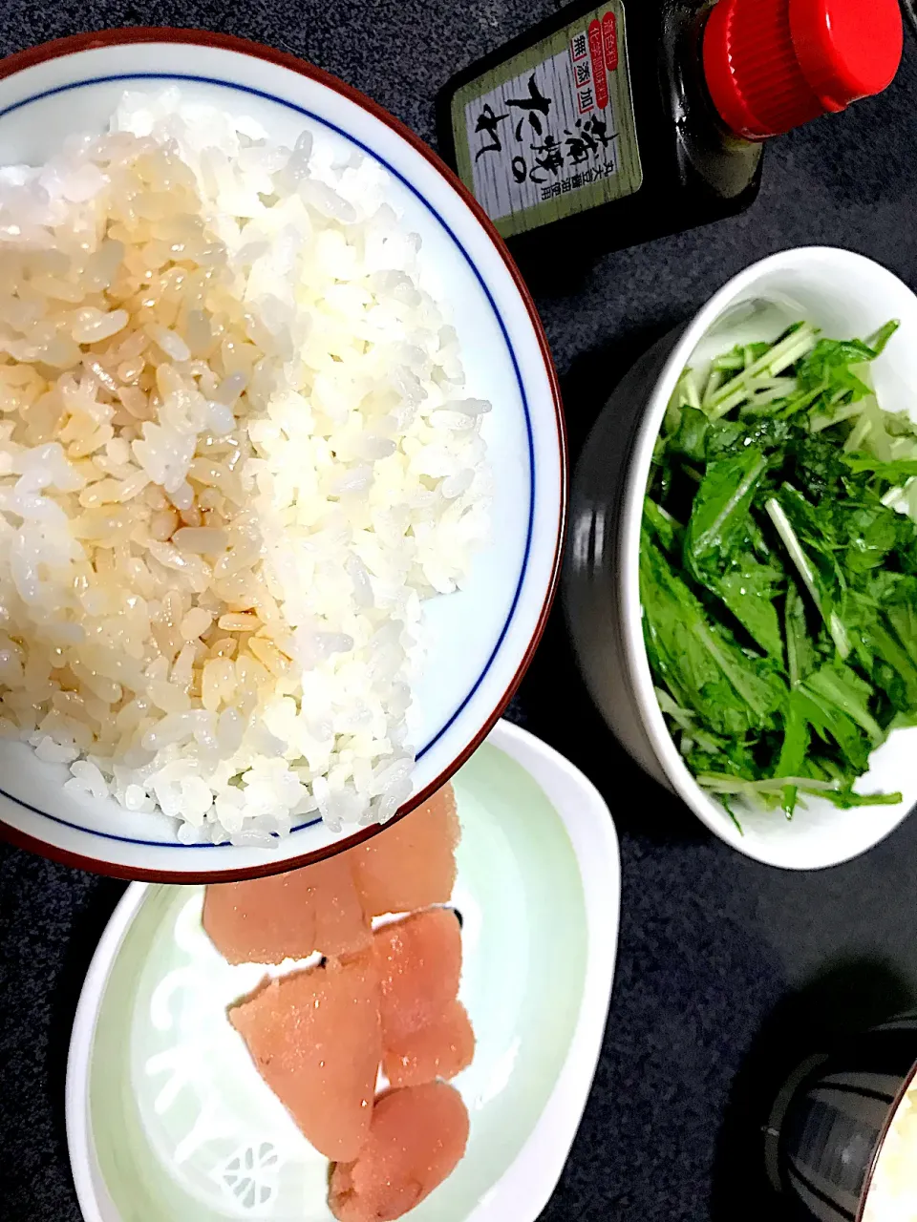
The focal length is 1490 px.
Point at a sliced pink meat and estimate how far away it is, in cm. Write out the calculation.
Position in the image: (319, 1048)
Opposite edges: (307, 970), (339, 1159)
Size in pixels = sqrt((339 - 307)**2 + (1159 - 970)**2) = 192 px
Real size ~ 4.5 cm
Distance from the camera = focal length * real size / size in pixels = 1490 * 4.5 / 192 = 34.9 cm
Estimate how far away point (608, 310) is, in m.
0.37
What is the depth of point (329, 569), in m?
0.27
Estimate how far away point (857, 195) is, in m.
0.41
